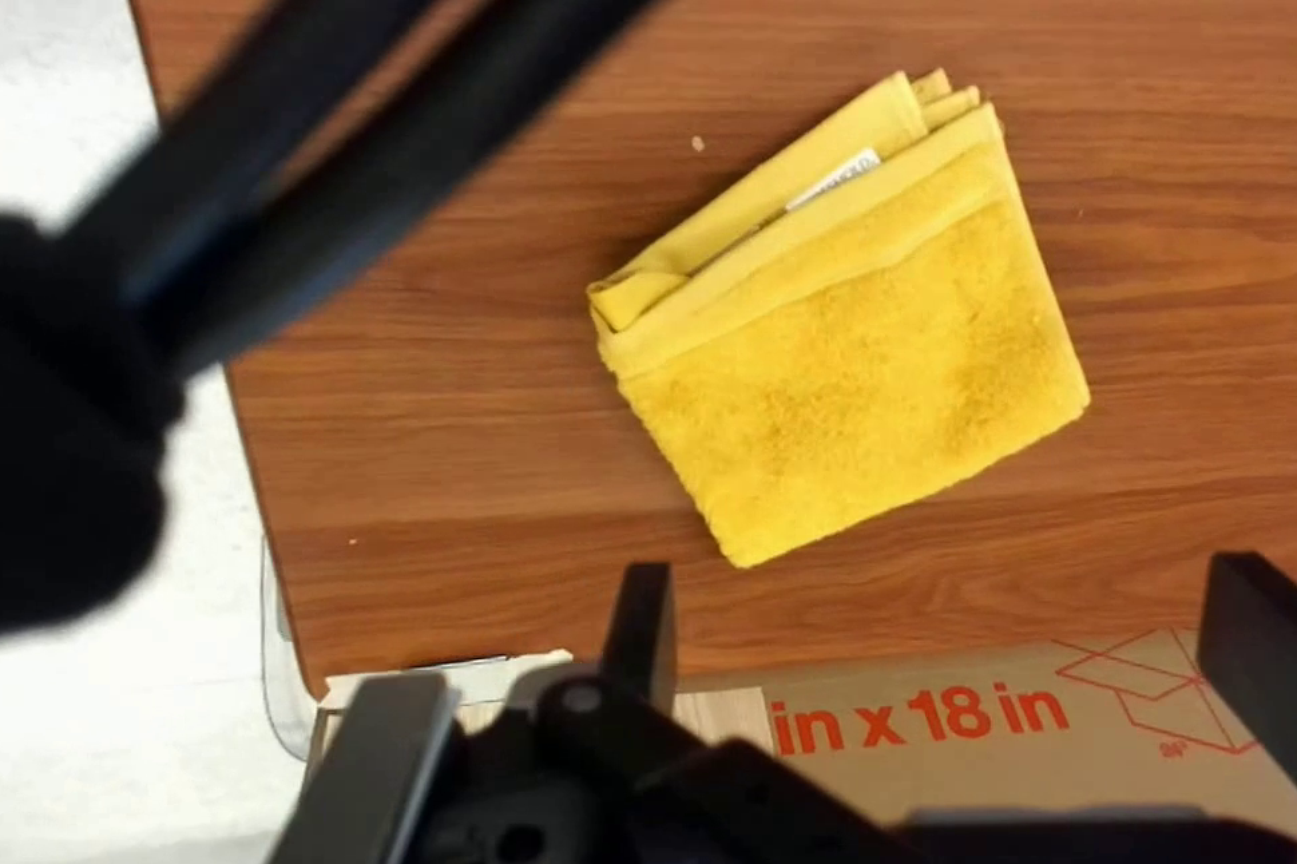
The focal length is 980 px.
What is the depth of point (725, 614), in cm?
52.6
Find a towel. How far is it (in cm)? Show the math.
Pixel: (841, 356)
Edge pixels: (648, 428), (1027, 224)
Size in the image = √((1027 - 648)² + (428 - 224)²) = 430 px
True size ≈ 18.8 cm
Distance = focal length · true size / size in the image = 980 · 18.8 / 430 = 42.8 cm
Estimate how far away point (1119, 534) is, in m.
0.549
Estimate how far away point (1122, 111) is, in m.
0.425
